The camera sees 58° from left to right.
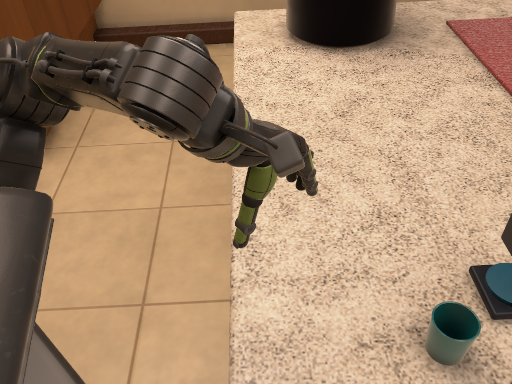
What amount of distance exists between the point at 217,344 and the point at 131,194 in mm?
1048

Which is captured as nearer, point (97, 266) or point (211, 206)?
point (97, 266)

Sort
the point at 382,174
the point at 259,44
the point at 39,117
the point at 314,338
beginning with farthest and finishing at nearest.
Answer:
the point at 259,44 > the point at 382,174 > the point at 314,338 > the point at 39,117

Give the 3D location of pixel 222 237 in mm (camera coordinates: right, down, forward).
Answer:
(-162, 219, 2214)

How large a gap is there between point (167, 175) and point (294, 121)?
1459 mm

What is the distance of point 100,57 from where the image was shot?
38.8cm

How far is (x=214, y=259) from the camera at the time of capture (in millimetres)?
2112

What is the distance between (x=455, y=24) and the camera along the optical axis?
5.549 feet

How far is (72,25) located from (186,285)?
2.146m

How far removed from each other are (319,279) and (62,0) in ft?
9.558

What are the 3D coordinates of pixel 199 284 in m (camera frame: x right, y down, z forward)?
(-0.247, 0.404, 2.008)

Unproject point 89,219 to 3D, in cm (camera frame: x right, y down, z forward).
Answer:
(-85.2, 14.1, 235.0)

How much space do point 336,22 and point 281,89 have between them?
342 millimetres

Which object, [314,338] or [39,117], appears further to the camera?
[314,338]

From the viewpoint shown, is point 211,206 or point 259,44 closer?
point 259,44

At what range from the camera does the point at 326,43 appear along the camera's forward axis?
5.219 feet

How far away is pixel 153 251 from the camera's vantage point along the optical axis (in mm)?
2165

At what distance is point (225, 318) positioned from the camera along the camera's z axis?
6.142 feet

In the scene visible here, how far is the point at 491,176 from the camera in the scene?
1060 mm

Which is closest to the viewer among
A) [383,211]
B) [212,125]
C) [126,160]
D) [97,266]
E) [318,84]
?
[212,125]

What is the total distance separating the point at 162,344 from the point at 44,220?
5.177 ft

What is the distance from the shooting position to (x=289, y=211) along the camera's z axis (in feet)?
3.284

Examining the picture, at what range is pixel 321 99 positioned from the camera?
1.354m
